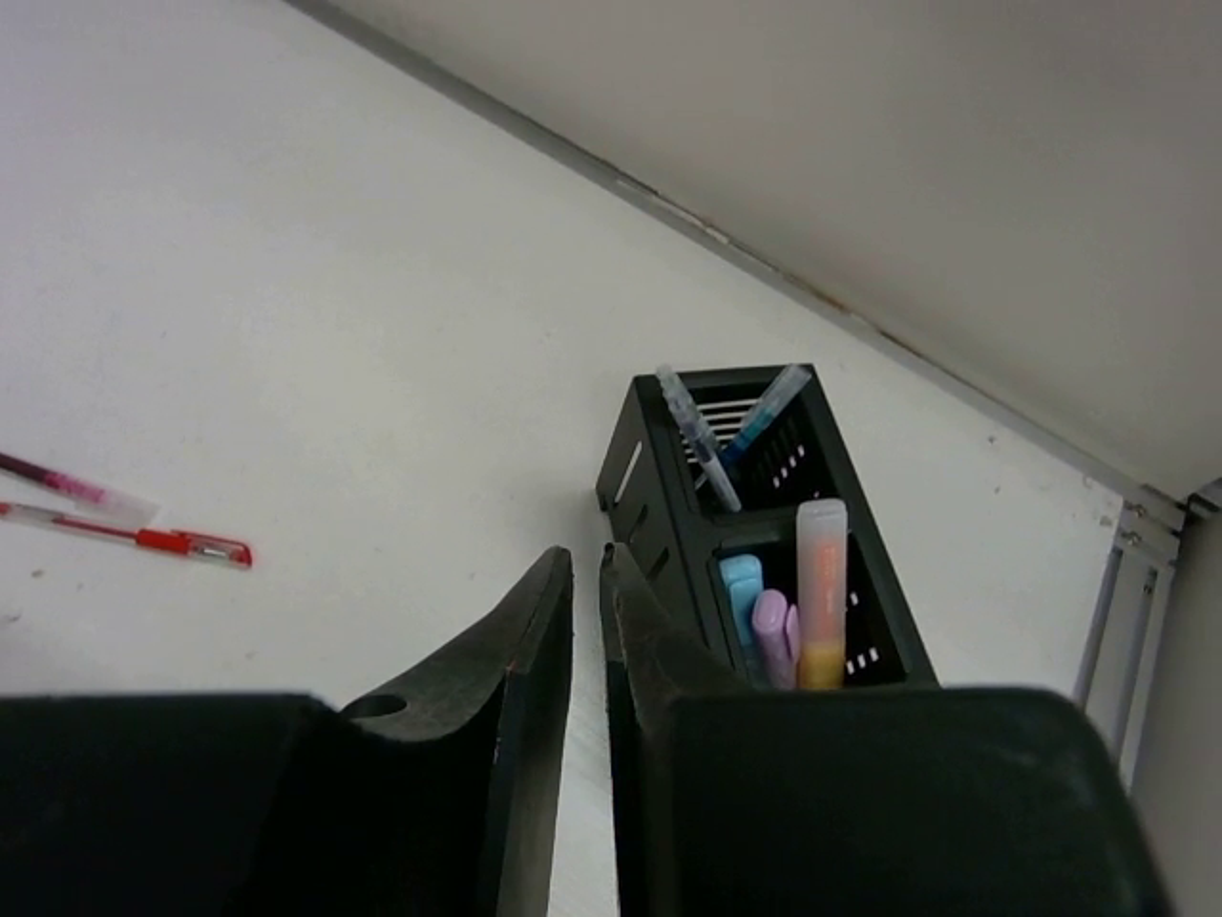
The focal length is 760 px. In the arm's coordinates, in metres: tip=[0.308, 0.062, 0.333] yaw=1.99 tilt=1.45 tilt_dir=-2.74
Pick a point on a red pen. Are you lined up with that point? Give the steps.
Red pen: at (197, 545)
Where the gripper would land if lowered vertically: (501, 806)
Error right in the picture ≈ -0.188 m
Error up in the picture ≈ 0.134 m
Picture right, in the arm's axes = (cos(yaw), sin(yaw)) = (cos(1.99), sin(1.99)) = (-0.407, 0.913)
Picture up, in the arm's axes = (-sin(yaw), cos(yaw)) = (-0.913, -0.407)
Move = error right × picture right + error up × picture up = -0.188 × (-0.407, 0.913) + 0.134 × (-0.913, -0.407) = (-0.046, -0.226) m
Goal = tip + move = (0.308, 0.062) + (-0.046, -0.226) = (0.262, -0.164) m
Distance to move = √((-0.046)² + (-0.226)²) = 0.231 m
Lined up (within 0.02 m)? 0.231 ≥ 0.02, so no
